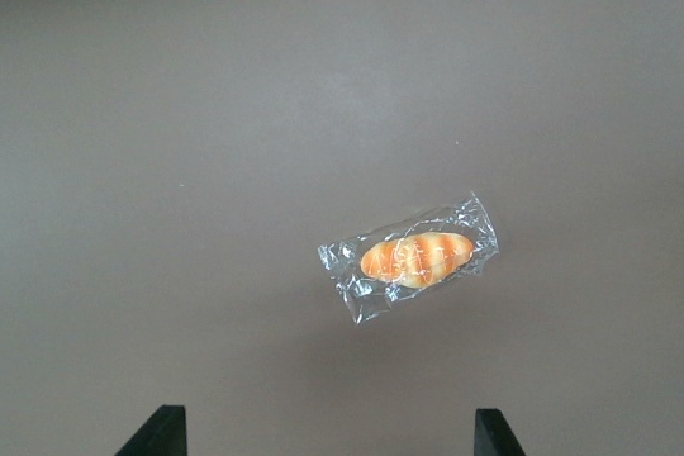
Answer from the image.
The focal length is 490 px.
Along the tool axis, the croissant sits beyond the tool tip by 403 mm.
For alignment with the croissant, the direction of travel is right.
